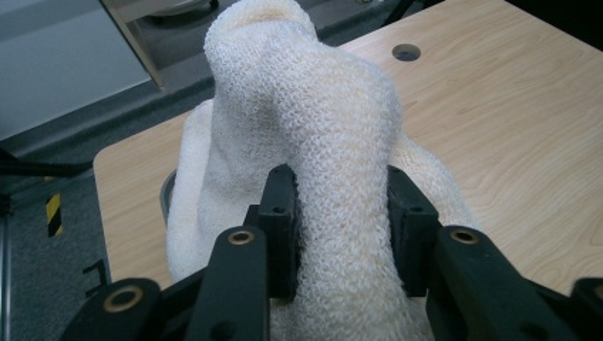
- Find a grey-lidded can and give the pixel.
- I don't see a grey-lidded can.
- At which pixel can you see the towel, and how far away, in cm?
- <313, 142>, 8.8 cm
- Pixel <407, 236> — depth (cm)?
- 7.7 cm or so.
